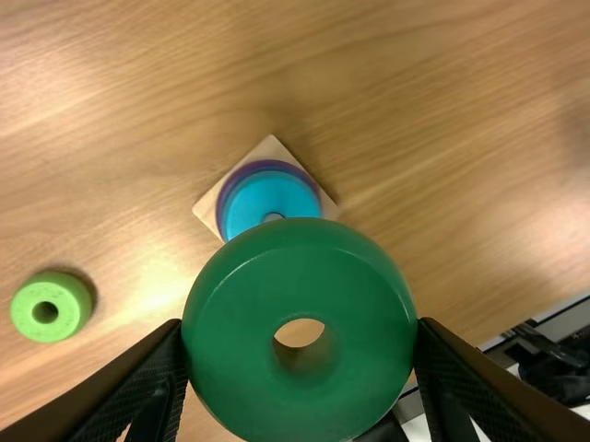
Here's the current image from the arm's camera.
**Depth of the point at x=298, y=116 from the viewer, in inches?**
Maybe 11.4 inches.

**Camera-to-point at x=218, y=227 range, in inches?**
Somewhere near 9.6 inches.

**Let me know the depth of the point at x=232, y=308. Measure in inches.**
Somewhere near 3.0 inches.

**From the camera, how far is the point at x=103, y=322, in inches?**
The depth is 11.4 inches.

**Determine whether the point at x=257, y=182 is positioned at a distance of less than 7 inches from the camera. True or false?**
false

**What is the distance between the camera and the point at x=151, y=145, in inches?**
It's 10.8 inches away.

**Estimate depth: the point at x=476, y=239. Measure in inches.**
13.1 inches.

